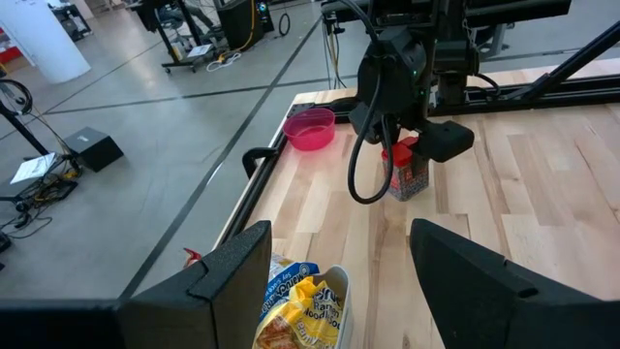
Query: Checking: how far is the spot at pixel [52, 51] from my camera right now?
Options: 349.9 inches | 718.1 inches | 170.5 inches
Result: 170.5 inches
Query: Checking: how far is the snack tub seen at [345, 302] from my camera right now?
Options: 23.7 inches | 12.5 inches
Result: 12.5 inches
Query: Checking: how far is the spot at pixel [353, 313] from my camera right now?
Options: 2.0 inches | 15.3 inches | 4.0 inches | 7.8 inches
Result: 15.3 inches
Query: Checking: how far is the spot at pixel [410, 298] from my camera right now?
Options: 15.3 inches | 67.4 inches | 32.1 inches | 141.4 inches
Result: 15.3 inches
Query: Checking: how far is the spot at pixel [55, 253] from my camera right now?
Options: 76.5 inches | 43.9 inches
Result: 76.5 inches
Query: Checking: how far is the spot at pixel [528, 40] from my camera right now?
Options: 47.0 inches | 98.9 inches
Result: 98.9 inches
